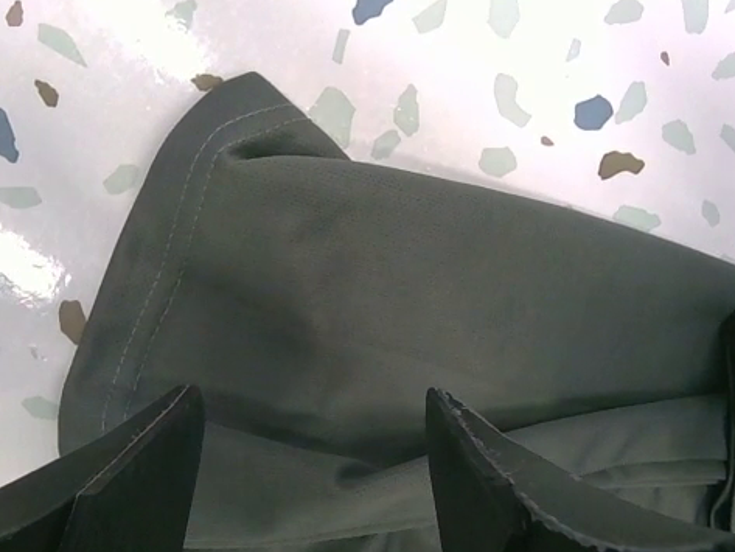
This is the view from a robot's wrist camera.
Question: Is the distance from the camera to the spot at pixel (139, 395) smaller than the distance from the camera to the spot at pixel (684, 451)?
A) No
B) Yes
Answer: B

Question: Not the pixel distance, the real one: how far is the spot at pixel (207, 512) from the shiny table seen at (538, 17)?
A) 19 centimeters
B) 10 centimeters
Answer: A

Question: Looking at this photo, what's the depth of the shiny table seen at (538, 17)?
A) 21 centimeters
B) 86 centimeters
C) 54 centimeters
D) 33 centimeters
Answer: A

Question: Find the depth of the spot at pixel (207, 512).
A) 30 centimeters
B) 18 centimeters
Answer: B

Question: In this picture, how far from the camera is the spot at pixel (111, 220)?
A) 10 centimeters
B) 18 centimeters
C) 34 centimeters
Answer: B

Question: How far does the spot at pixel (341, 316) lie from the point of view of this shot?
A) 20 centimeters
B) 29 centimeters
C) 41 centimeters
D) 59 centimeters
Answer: A

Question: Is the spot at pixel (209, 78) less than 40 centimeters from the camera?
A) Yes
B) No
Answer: A

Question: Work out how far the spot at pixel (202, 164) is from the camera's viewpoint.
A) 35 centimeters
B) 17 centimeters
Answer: B

